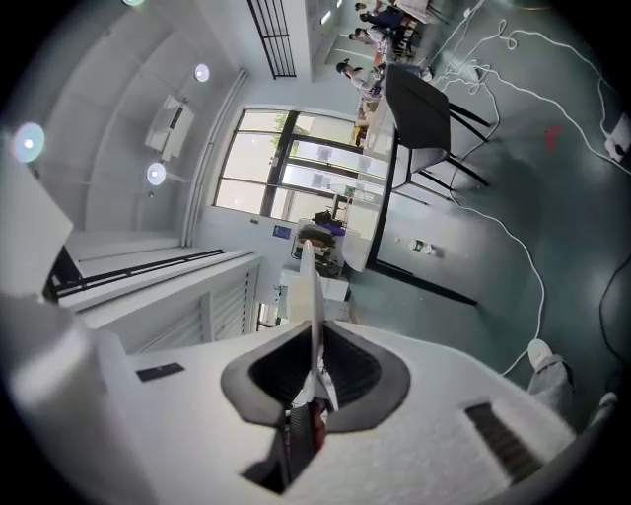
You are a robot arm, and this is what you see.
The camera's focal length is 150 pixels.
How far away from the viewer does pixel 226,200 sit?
166.8 inches, roughly.
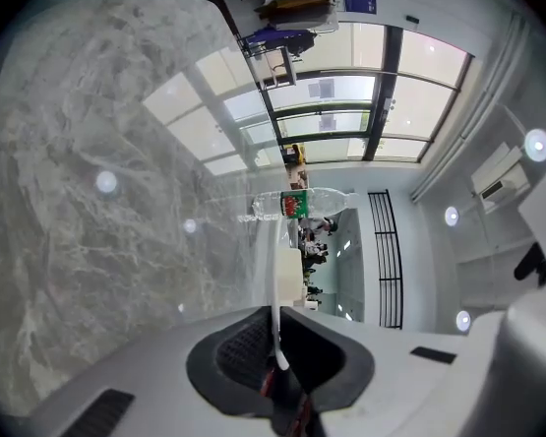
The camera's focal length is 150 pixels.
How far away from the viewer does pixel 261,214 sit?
13.5 inches, roughly.
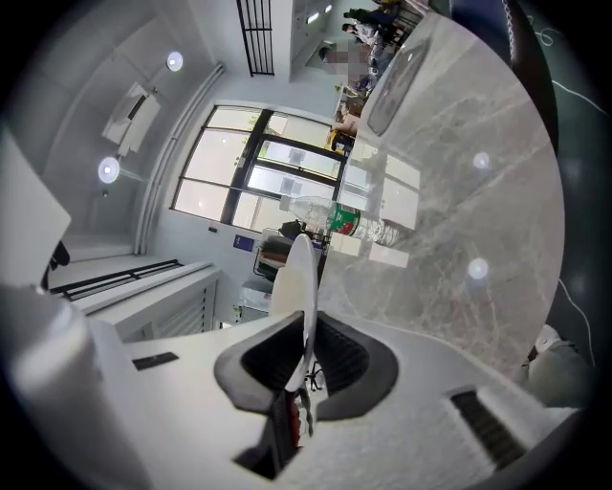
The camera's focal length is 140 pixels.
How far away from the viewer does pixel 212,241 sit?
123.4 inches, roughly.
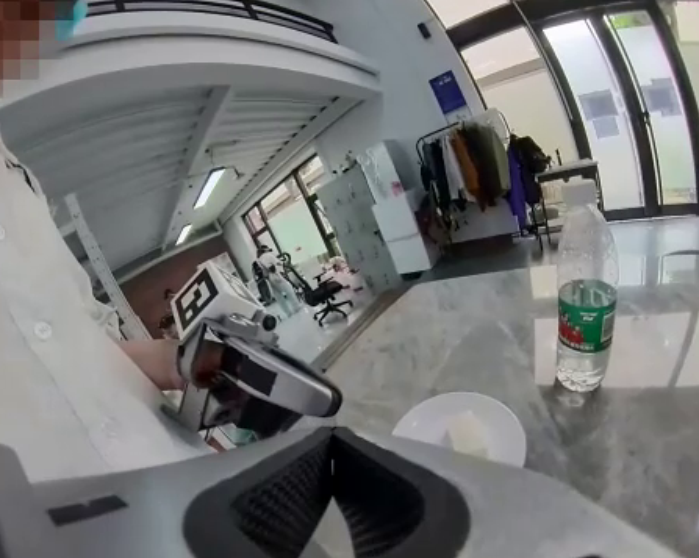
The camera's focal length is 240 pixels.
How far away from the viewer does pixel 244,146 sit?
128.7 inches, roughly.
